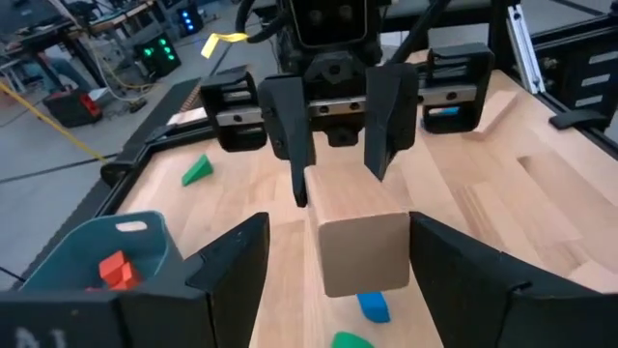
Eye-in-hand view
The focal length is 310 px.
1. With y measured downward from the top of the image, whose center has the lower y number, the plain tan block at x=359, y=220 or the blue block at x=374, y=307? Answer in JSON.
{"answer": "the plain tan block"}
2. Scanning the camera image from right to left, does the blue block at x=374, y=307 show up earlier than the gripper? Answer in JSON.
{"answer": "yes"}
